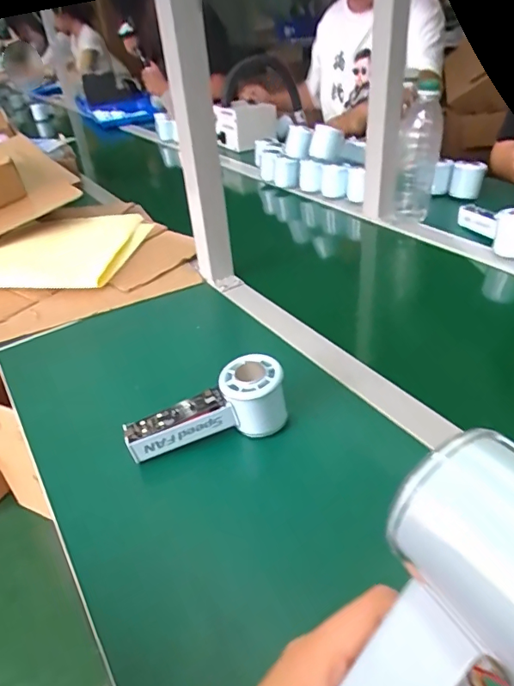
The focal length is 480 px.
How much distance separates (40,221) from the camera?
2.838ft

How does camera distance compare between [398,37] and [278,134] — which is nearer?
[398,37]

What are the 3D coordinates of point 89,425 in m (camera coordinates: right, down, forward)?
(-0.280, 0.139, 0.800)

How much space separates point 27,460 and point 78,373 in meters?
0.53

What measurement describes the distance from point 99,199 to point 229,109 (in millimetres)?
555

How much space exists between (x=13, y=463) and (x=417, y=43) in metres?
1.47

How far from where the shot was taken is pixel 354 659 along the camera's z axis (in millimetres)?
181

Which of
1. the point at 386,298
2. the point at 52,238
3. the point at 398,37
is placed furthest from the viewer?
the point at 386,298

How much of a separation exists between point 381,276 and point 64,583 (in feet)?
3.32

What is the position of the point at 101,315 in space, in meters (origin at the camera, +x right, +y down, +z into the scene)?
(-0.216, -0.039, 0.666)

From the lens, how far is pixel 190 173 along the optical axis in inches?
25.82

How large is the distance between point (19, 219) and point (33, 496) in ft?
2.25

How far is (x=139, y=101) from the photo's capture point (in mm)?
2334

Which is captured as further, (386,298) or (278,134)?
(278,134)

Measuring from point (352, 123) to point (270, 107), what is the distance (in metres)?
0.28

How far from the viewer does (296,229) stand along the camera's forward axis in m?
1.08

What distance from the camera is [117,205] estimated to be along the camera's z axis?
0.96 m

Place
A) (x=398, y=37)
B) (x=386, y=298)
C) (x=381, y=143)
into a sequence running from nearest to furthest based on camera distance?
(x=398, y=37) → (x=381, y=143) → (x=386, y=298)

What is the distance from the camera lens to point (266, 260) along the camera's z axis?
112.4cm

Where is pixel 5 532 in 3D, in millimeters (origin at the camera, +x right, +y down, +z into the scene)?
(-634, 478, 1204)

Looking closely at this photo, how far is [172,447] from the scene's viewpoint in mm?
439

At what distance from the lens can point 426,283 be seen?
950 mm

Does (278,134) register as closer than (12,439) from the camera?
No
